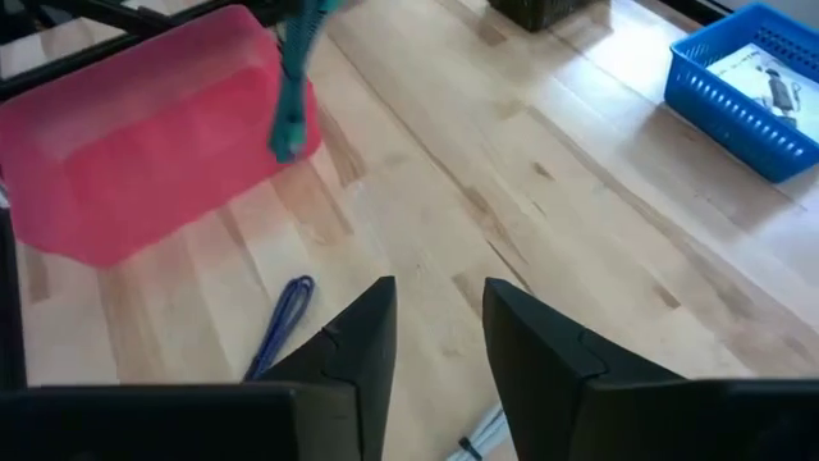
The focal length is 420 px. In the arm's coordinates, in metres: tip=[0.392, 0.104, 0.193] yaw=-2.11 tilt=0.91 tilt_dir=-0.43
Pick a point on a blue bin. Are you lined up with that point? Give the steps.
Blue bin: pixel (765, 142)
Spot straight below the gripper: (466, 409)
Offset right in the picture ≈ 0.256 m
Offset up in the picture ≈ 0.192 m
Picture right, in the arm's axes = (cos(yaw), sin(yaw)) = (cos(-2.11), sin(-2.11)) = (-0.513, -0.858)
Picture up, in the arm's axes = (-sin(yaw), cos(yaw)) = (0.858, -0.513)
Move = offset right × picture right + offset up × picture up = 0.256 × (-0.513, -0.858) + 0.192 × (0.858, -0.513) = (0.033, -0.318) m
Target = tip + move = (0.392, 0.104) + (0.033, -0.318) = (0.425, -0.214) m
Distance to move = √(0.033² + (-0.318)²) = 0.320 m
Lined up (within 0.02 m)? 0.320 ≥ 0.02, so no
